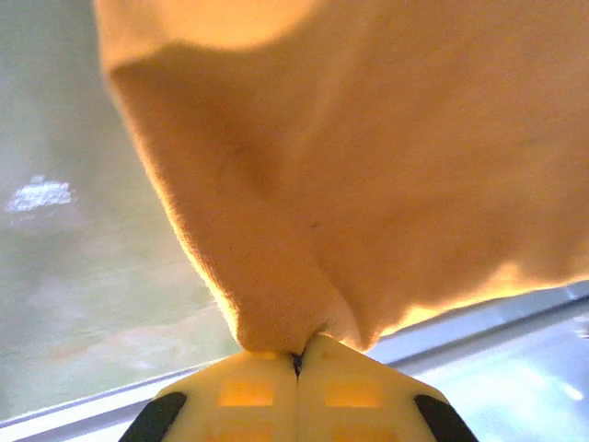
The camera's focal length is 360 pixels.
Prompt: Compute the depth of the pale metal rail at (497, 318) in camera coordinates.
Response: Approximately 7.8 inches

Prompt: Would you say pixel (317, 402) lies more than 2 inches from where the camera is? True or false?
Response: True

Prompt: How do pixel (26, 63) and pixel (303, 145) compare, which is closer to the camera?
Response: Pixel (26, 63)

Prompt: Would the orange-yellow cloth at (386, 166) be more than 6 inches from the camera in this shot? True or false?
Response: False

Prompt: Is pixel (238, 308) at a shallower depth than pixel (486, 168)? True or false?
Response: True

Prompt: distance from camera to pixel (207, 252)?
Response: Approximately 3.7 inches

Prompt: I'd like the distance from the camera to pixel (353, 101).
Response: Approximately 3.8 inches

